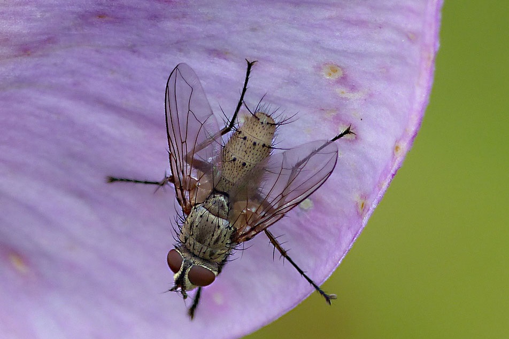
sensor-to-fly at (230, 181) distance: 1.7 inches.
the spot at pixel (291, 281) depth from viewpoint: 1.4 inches.
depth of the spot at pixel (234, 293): 1.4 inches.
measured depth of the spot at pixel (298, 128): 1.3 inches.
